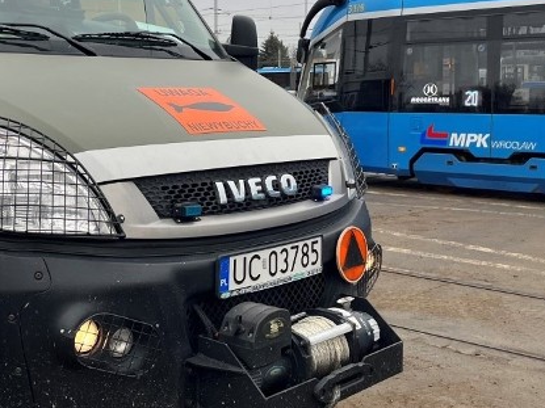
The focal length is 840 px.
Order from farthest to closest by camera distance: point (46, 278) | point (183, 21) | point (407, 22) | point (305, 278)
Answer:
point (407, 22) → point (183, 21) → point (305, 278) → point (46, 278)

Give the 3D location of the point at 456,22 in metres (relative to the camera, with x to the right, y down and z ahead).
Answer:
(2.75, -2.74, 13.03)

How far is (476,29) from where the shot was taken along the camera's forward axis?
12808mm

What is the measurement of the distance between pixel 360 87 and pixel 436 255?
6.15 metres

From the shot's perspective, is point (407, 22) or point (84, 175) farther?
point (407, 22)

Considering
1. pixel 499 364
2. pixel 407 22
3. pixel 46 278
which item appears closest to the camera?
pixel 46 278

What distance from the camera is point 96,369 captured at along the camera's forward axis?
230 cm

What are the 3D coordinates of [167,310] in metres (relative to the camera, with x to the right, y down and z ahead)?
(-0.30, 0.30, 2.41)

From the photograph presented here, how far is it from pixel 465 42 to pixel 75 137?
37.0 ft

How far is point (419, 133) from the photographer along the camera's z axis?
44.6 feet

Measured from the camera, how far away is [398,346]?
118 inches

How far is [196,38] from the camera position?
3805mm

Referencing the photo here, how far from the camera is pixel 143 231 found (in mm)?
2403

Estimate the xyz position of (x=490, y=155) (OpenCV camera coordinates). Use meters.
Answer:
(3.14, -0.73, 12.83)

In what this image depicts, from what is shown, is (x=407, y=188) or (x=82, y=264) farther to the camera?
(x=407, y=188)

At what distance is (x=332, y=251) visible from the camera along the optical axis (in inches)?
117

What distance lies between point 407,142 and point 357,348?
11156mm

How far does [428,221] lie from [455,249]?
2021mm

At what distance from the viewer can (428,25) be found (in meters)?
13.4

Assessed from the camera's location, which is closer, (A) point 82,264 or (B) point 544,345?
(A) point 82,264

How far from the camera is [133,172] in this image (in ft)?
8.00

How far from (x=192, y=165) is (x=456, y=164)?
1104 centimetres

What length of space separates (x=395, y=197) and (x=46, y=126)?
11.4m
